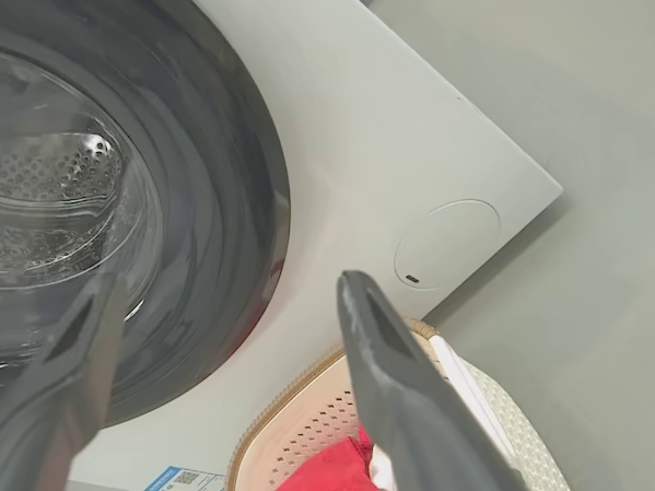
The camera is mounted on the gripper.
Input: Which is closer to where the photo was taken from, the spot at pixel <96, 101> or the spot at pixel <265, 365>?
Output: The spot at pixel <96, 101>
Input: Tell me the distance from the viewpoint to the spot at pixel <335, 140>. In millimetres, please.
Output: Roughly 451 mm
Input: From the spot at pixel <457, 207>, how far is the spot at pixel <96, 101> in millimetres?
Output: Roughly 335 mm
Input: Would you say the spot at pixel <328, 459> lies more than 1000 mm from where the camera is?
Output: Nope
